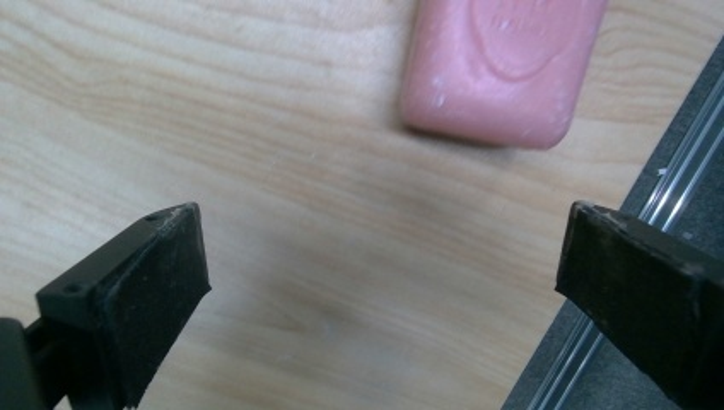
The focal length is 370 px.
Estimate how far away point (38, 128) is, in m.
0.128
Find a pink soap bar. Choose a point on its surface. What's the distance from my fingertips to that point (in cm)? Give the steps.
Where the fingertips would meet: at (390, 233), depth: about 11.2 cm
Pink soap bar: at (501, 50), depth: about 10.6 cm
Ahead = object depth - fingertip depth = 10.6 - 11.2 = -0.6 cm
Right of the fingertips: about 3.1 cm
Down from the fingertips: about -5.3 cm
Distance = sqrt(ahead^2 + right^2 + down^2) = sqrt((-0.6)^2 + 3.1^2 + (-5.3)^2) = 6.2 cm
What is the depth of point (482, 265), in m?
0.151
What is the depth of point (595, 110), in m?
0.141
